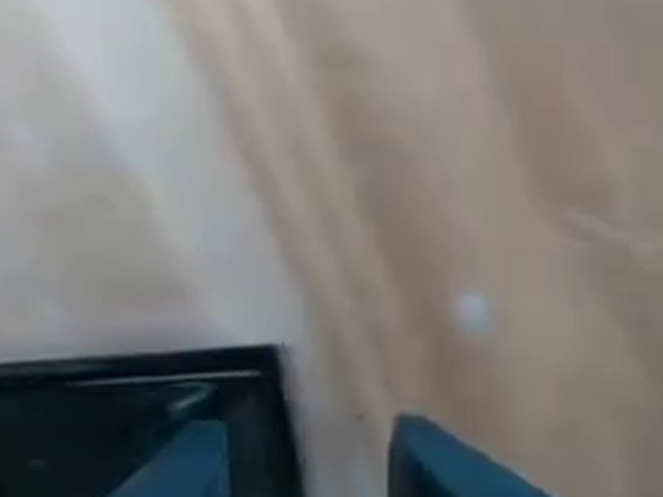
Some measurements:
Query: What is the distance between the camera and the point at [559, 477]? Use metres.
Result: 0.118 metres.
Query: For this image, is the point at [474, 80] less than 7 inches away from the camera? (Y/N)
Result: Y.
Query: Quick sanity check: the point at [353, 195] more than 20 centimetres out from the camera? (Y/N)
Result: N.
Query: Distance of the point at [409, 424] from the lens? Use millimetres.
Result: 105 millimetres.
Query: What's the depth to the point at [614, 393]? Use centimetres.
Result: 11.4 centimetres.
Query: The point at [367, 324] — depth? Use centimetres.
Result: 11.8 centimetres.
